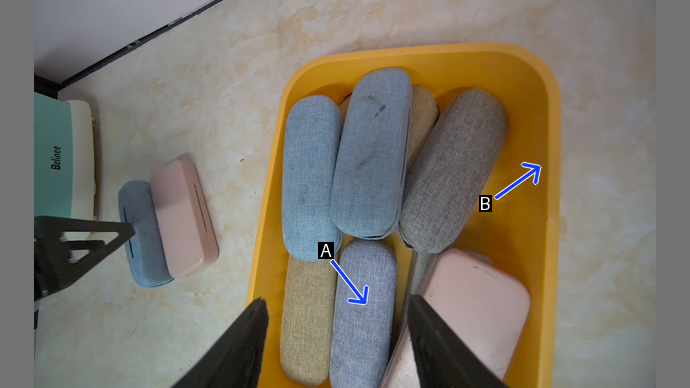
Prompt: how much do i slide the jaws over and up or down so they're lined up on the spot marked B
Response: 16.0 cm right and 2.4 cm up should do it.

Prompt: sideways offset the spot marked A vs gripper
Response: Something like 2.5 cm right.

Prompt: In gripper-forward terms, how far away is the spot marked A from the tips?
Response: Close to 8.7 cm.

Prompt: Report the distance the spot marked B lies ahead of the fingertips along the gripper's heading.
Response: About 10.2 cm along the axis.

